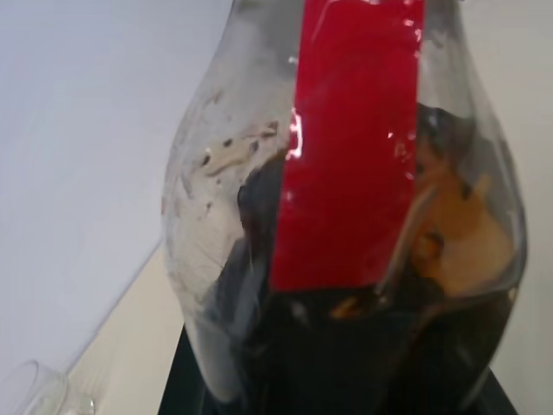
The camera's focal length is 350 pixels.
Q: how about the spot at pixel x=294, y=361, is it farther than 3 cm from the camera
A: yes
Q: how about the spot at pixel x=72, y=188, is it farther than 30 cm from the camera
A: yes
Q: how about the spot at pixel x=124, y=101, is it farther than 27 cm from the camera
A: yes
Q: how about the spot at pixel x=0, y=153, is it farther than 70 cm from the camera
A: no
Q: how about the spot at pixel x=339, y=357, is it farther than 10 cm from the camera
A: no
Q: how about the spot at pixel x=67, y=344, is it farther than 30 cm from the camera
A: yes
